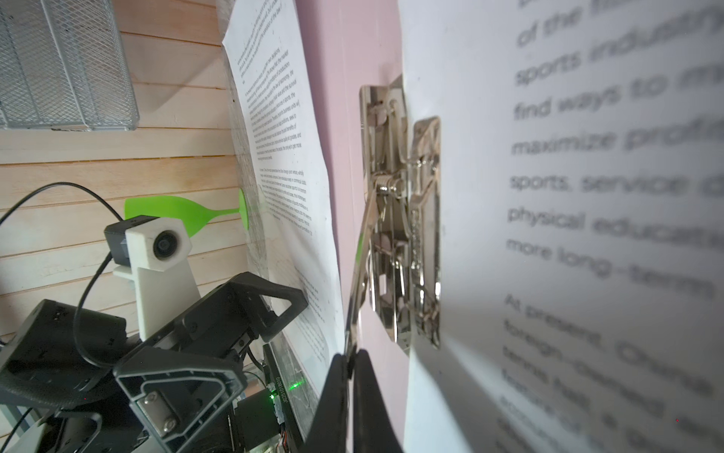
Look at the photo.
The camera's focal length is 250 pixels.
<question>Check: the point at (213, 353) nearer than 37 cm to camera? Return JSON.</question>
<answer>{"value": true}</answer>
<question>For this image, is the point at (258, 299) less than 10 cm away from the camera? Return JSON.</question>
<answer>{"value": false}</answer>
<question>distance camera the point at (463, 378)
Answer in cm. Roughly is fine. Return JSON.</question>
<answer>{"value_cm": 7}</answer>
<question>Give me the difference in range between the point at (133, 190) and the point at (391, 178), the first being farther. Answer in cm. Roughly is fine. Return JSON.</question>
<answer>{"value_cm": 40}</answer>
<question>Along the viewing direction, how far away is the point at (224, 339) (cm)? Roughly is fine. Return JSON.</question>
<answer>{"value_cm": 22}</answer>
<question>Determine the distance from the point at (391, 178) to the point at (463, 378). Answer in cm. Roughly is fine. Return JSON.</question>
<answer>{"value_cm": 6}</answer>
